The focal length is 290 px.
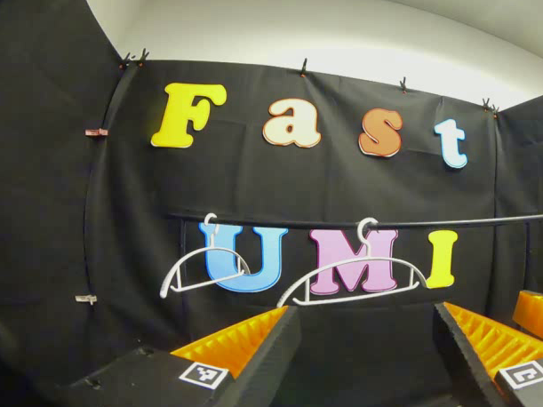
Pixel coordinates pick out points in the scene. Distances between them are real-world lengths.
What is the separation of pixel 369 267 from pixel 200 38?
6.121 ft

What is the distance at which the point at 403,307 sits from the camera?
0.997 m

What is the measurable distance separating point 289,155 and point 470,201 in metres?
0.864

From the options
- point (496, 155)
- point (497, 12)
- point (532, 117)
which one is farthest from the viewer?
point (497, 12)

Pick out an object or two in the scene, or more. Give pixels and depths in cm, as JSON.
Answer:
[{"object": "black rail", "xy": [458, 222], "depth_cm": 47.7}]

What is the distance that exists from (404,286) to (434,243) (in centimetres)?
24.7

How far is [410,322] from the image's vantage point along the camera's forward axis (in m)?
0.987

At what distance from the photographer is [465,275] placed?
1019 mm

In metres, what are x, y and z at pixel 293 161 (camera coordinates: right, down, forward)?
(0.084, -0.186, 1.101)

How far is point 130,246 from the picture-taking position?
104.1 cm

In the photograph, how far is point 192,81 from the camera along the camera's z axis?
114.7cm

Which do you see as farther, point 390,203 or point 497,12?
point 497,12

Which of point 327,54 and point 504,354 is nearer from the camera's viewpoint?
point 504,354

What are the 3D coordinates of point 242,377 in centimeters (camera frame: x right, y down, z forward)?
(-1.8, 7.5, 9.1)

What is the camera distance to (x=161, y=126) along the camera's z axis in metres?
1.106

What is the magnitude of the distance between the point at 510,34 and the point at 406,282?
2670 mm

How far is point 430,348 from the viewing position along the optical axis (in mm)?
955

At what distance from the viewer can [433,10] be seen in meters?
1.577
